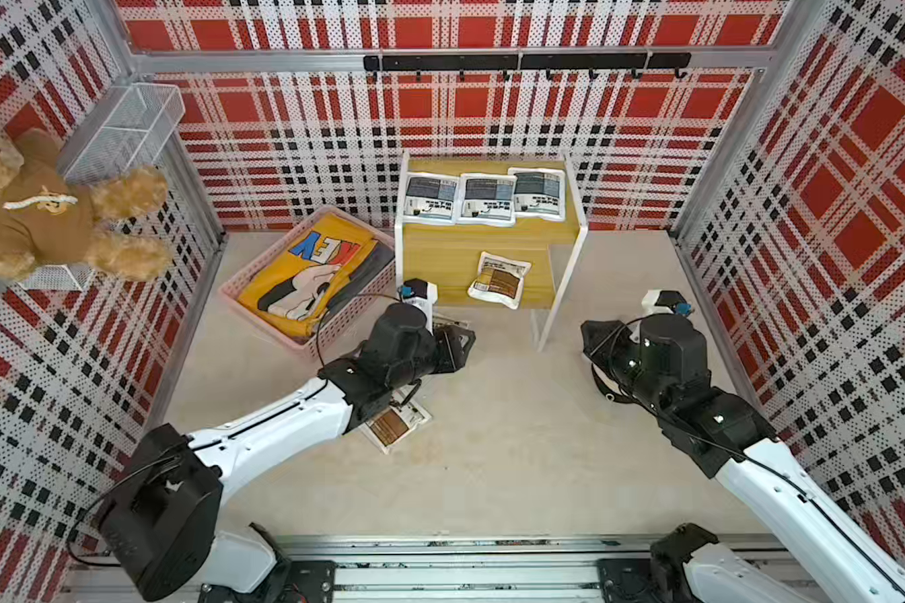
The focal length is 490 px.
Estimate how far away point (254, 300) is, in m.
1.026
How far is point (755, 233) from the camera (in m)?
1.012
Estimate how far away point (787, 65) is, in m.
0.914
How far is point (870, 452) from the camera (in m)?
0.752
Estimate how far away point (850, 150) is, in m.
0.785
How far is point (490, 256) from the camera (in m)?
0.964
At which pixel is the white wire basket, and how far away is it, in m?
(135, 123), 0.900 m
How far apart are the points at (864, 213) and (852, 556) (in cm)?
56.6
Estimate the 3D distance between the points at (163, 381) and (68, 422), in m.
0.262
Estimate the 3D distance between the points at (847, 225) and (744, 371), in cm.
37.9
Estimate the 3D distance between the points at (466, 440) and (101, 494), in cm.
63.8
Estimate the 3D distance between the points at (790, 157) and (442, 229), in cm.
68.0
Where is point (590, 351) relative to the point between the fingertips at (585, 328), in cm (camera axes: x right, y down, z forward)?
-2.9, 2.1, -11.0
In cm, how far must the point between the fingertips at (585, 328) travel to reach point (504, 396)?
26.7
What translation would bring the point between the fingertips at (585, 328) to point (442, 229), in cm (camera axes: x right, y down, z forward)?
-22.4, -15.6, 1.9
